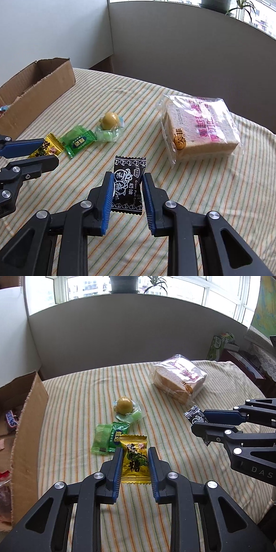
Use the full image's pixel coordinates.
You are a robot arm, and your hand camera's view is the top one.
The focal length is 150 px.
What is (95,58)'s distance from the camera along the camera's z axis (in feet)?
2.076

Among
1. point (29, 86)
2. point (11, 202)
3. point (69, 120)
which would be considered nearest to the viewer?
point (11, 202)

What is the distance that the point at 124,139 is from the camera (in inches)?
8.13

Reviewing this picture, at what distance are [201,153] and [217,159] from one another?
41 mm

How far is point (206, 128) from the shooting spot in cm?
17.2

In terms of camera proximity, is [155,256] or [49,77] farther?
[49,77]

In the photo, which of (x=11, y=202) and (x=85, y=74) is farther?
(x=85, y=74)

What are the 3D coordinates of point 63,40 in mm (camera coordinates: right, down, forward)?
(-281, -386, 419)

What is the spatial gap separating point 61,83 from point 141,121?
18.7 cm

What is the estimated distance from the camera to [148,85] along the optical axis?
0.284 metres

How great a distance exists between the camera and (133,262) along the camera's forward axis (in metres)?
0.110

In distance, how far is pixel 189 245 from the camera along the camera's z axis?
0.157 ft

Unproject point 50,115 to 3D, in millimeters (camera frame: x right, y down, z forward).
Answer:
(-165, -45, 240)

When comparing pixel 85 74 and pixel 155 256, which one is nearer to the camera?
pixel 155 256

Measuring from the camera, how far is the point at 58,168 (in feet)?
0.574

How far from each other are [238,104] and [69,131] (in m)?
0.723

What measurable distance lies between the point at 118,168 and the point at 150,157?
73 millimetres

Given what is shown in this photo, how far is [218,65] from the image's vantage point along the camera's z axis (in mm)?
509

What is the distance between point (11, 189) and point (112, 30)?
0.807 meters

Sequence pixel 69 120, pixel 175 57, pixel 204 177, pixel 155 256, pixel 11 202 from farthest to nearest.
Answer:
pixel 175 57, pixel 69 120, pixel 204 177, pixel 155 256, pixel 11 202

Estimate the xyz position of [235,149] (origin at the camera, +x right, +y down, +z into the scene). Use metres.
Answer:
(0.156, 0.018, 0.193)

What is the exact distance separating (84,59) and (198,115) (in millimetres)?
607

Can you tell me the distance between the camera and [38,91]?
0.692ft
